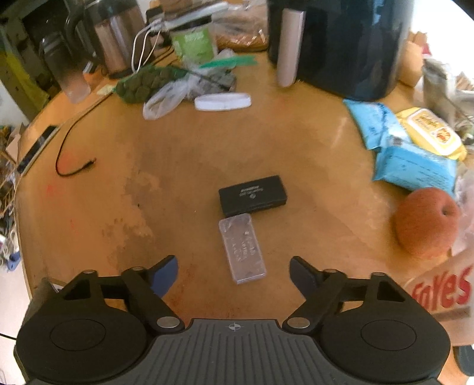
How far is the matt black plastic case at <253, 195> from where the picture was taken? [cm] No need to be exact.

23 cm

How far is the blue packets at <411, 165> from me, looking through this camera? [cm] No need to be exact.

21 cm

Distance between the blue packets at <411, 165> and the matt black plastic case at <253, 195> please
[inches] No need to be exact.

8 in

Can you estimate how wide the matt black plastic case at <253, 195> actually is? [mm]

34 mm

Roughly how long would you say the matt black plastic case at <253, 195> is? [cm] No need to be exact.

7 cm

